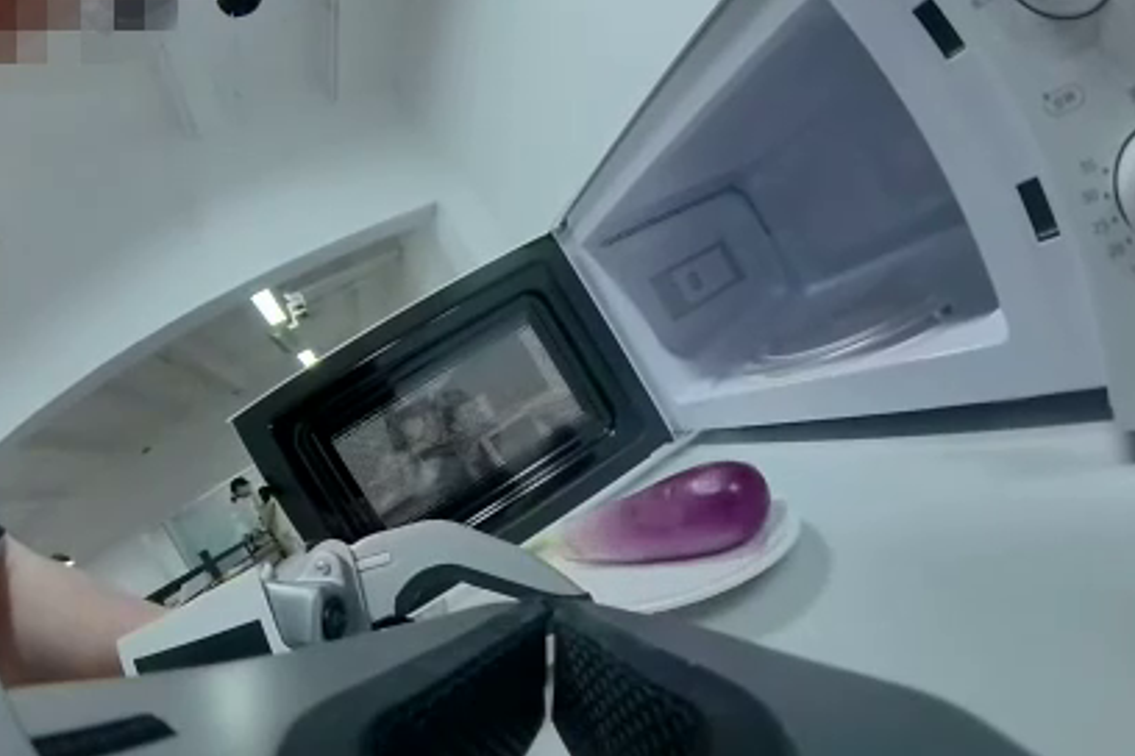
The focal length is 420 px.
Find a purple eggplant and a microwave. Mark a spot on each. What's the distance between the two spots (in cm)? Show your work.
Purple eggplant: at (696, 512), depth ≈ 20.5 cm
Microwave: at (791, 220), depth ≈ 44.7 cm
Gap in the image plane ≈ 35.0 cm
Depth gap = 44.7 − 20.5 = 24.2 cm
Straight-line distance = √(gap in the image plane² + depth gap²) = √(35.0² + 24.2²) = 42.6 cm
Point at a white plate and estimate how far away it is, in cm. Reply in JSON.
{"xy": [741, 562], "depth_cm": 18.8}
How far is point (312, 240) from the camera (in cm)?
210.3
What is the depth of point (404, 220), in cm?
240.8
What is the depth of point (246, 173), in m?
1.955
